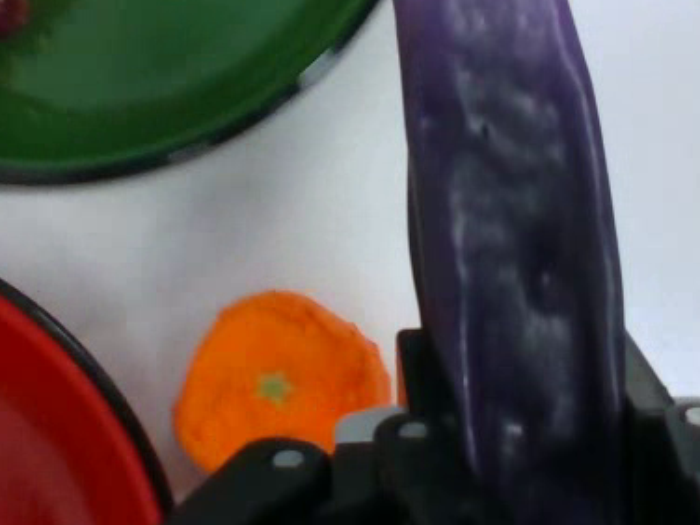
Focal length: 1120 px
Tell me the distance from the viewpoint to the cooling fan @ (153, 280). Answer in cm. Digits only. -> not in the image
